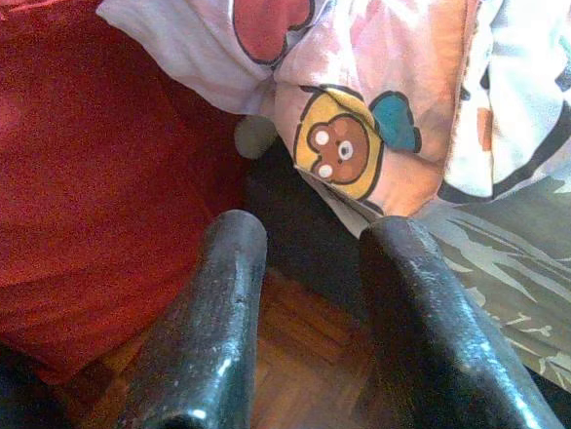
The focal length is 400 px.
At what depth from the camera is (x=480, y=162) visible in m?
0.231

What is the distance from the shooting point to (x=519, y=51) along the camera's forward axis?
0.223 m

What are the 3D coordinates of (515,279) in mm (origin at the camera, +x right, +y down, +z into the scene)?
(192, 54, 328)

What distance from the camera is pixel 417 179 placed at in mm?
263

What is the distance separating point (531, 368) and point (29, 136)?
0.486 meters

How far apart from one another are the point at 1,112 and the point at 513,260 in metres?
0.387

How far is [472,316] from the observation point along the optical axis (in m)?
0.061

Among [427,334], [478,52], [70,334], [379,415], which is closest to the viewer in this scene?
[427,334]

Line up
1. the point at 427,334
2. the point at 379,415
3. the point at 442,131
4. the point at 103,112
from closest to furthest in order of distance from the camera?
the point at 427,334, the point at 442,131, the point at 103,112, the point at 379,415

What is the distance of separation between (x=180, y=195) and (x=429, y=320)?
1.271 feet

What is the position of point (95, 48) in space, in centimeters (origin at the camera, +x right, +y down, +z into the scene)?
(-13.3, -11.6, 27.1)

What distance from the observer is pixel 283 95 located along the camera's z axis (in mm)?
296

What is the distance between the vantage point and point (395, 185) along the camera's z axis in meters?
0.271

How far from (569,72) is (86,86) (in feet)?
1.037

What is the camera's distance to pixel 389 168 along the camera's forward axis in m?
0.274

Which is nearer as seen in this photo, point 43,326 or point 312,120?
point 312,120

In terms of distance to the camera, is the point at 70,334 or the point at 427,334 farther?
the point at 70,334

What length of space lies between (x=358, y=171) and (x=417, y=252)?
20.1 centimetres

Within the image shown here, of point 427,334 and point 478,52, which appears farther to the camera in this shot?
point 478,52

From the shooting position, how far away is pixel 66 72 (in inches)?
10.57

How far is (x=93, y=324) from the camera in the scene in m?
0.438

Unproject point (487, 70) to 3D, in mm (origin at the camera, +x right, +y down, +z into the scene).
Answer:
(118, -84, 228)

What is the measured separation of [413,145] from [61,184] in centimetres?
27.2
